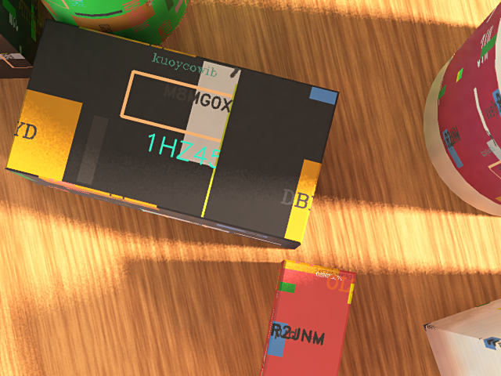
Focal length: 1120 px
d(the box at pixel (172, 134), pixel (204, 66)) = 1.2in
the box at pixel (172, 134) depth (from camera) = 17.8in
estimated depth of pixel (326, 5) = 20.9in
